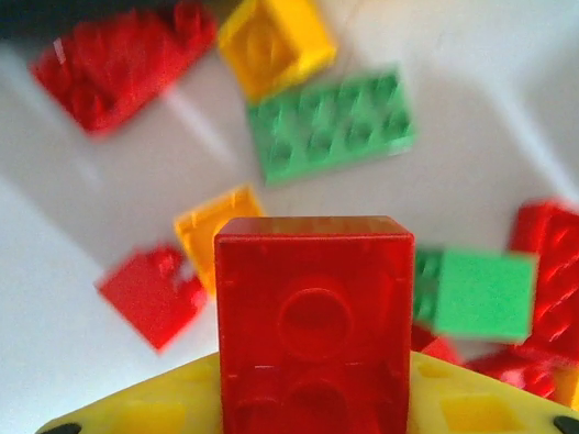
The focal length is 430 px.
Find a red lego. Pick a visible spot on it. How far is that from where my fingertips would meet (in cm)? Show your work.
Where the fingertips would meet: pixel (315, 375), depth ≈ 9.4 cm
Red lego: pixel (313, 336), depth ≈ 7.0 cm
Ahead = object depth - fingertip depth = 7.0 - 9.4 = -2.4 cm
Right of the fingertips ≈ -0.1 cm
Down from the fingertips ≈ -1.5 cm
Total distance = √(ahead² + right² + down²) = √((-2.4)² + (-0.1)² + (-1.5)²) = 2.8 cm
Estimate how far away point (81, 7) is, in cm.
14.4
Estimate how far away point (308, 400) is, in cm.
7.2
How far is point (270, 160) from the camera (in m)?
0.162
